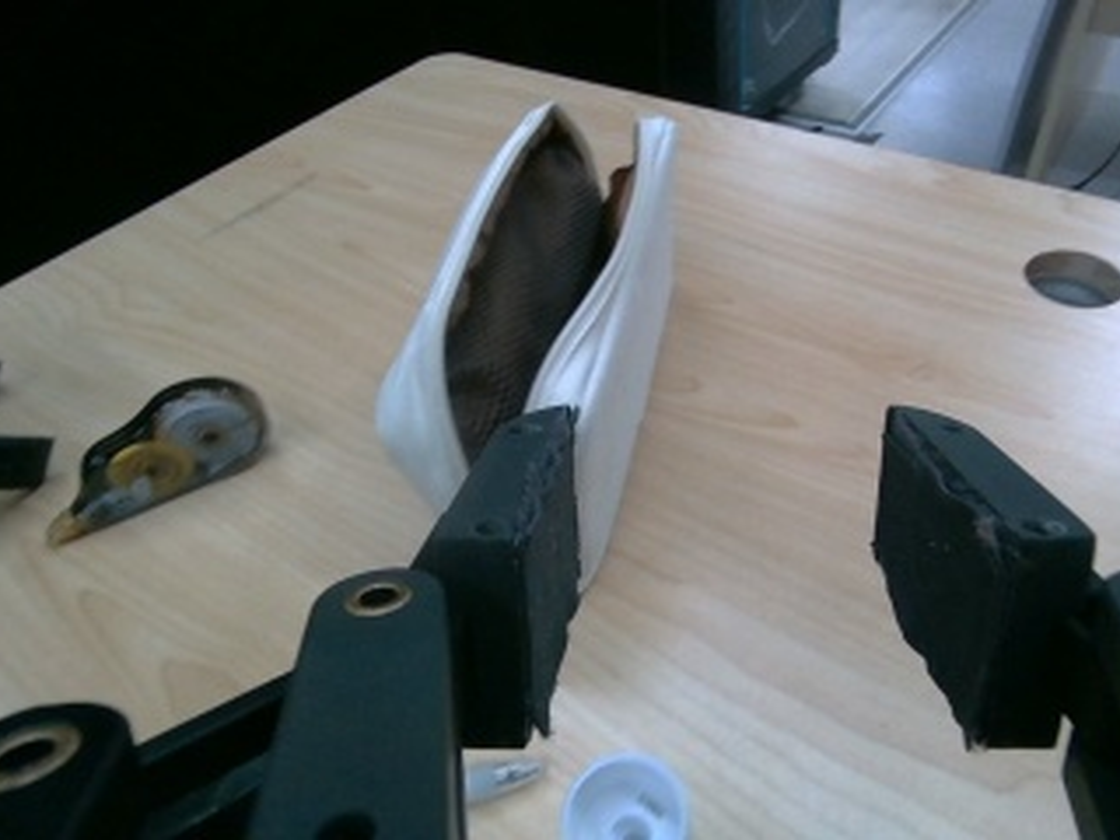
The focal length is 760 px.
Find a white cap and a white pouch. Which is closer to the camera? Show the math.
White cap: at (628, 796), depth ~ 15.9 cm
White pouch: at (537, 327), depth ~ 30.0 cm
Depths: 15.9 < 30.0
Closer to the camera: white cap
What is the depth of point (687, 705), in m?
0.258
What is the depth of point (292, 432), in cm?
36.1
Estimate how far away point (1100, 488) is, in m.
0.305
